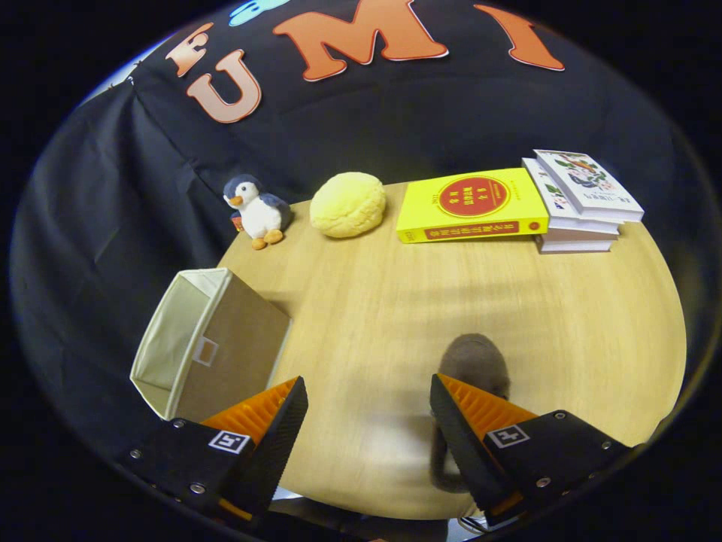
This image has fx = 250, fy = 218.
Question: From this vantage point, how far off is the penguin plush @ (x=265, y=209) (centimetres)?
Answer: 56.8

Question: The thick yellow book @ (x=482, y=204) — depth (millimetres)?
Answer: 374

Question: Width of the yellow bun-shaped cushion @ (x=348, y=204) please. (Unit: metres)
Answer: 0.149

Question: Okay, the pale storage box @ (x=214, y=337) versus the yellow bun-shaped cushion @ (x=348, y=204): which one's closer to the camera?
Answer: pale storage box

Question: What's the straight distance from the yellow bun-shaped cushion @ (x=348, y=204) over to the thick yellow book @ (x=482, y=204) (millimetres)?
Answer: 244

